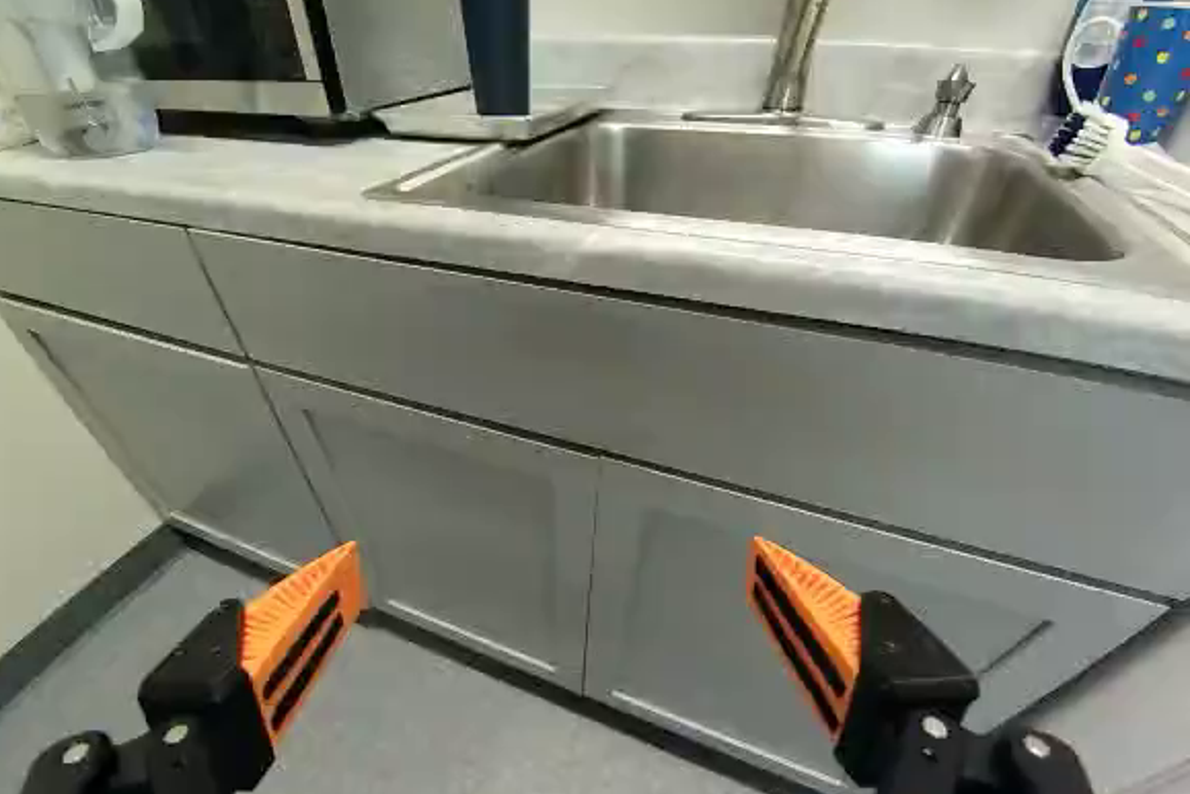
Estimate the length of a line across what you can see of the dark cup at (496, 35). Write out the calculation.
Physical size ~ 7.1 cm
Edge pixels: (465, 35), (529, 35)
Size in the image = 529 - 465 = 64 px
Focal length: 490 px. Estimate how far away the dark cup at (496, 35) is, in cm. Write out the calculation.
Depth = focal length * physical size / size in the image = 490 * 7.1 / 64 = 54.4 cm
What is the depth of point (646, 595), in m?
0.562
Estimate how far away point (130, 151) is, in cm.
57.2
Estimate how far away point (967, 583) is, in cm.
39.1
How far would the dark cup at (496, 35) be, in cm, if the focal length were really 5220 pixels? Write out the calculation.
Depth = focal length * physical size / size in the image = 5220 * 7.1 / 64 = 579.1 cm
